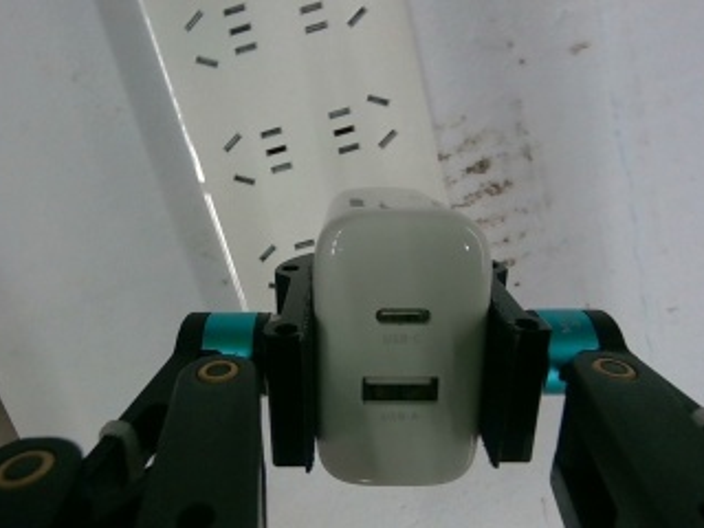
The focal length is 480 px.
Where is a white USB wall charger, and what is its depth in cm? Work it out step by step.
Pixel: (403, 265)
Edge pixels: (320, 337), (482, 337)
Size in pixels = 482 − 320 = 162 px
Real size ≈ 2.9 cm
Distance from the camera = focal length × real size ÷ size in pixels = 480 × 2.9 ÷ 162 = 8.6 cm
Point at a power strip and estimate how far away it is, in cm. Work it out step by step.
Pixel: (293, 73)
Edge pixels: (196, 158), (422, 82)
Size in pixels = √((422 − 196)² + (158 − 82)²) = 238 px
Real size ≈ 8.4 cm
Distance from the camera = focal length × real size ÷ size in pixels = 480 × 8.4 ÷ 238 = 16.9 cm
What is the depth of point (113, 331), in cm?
21.7
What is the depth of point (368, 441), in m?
0.091
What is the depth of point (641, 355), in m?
0.222
